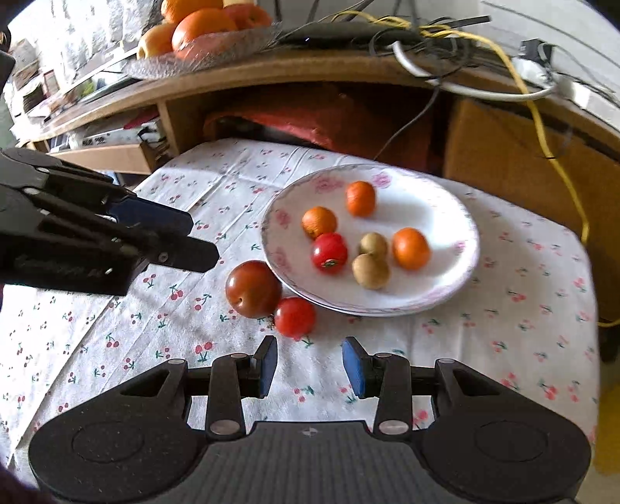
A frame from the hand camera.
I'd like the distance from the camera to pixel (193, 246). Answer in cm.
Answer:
About 14 cm.
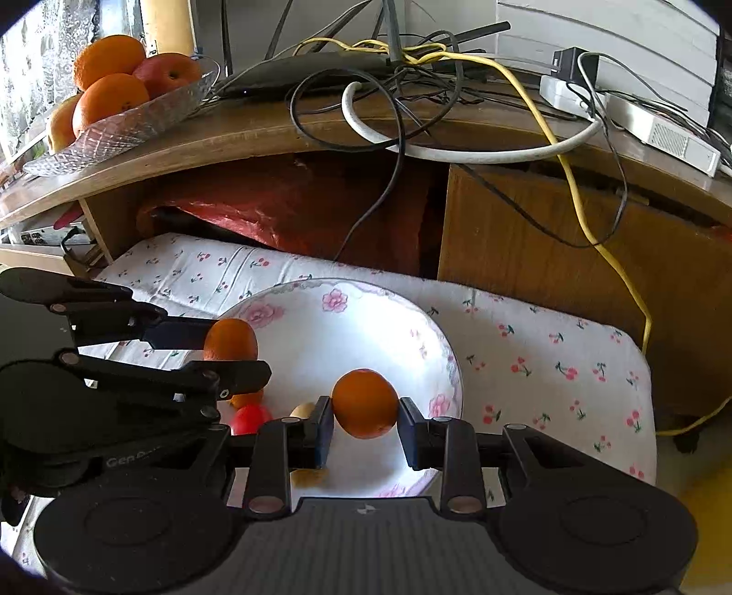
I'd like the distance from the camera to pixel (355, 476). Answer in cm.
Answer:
About 18 cm.
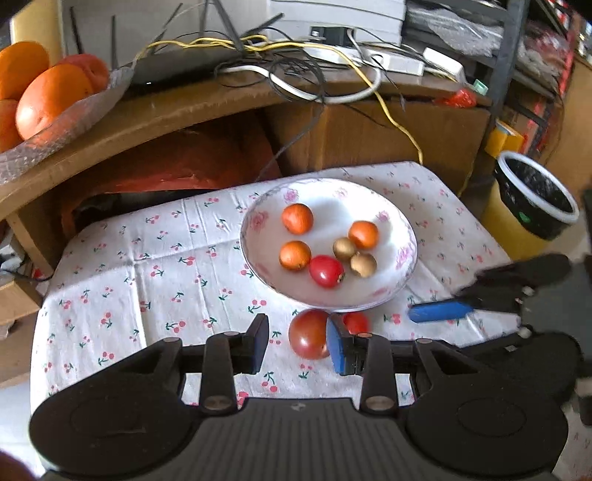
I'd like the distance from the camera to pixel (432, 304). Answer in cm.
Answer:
About 20 cm.
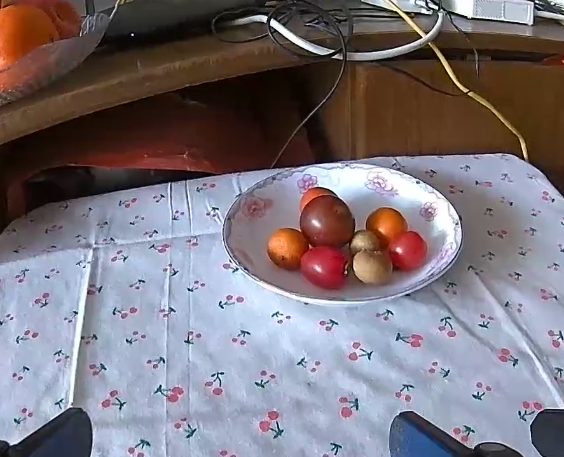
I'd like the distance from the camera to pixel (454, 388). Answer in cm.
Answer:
About 27 cm.
